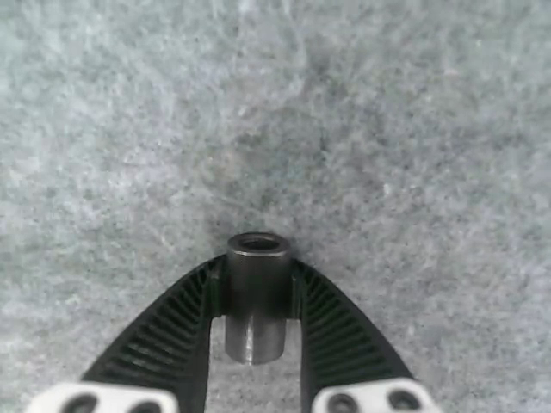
the sleeve at pixel column 256, row 301 len (metres) = 0.038
the sleeve at pixel column 256, row 301 width, estimated (metres) = 0.019
measured distance the sleeve at pixel column 256, row 301 to the grey table at pixel column 413, row 129 (metres) = 0.065
the grey table at pixel column 413, row 129 depth from viewpoint (metres) = 0.108
